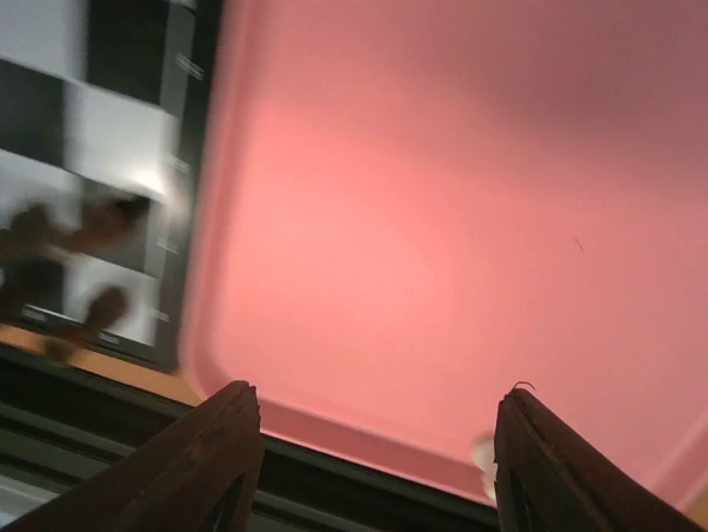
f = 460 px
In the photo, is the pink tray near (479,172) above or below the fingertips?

above

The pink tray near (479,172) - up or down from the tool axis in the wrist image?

up

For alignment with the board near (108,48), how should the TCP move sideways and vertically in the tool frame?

85 mm left / 66 mm up

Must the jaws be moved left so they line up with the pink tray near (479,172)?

nope

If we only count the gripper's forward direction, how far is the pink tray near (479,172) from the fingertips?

about 83 mm

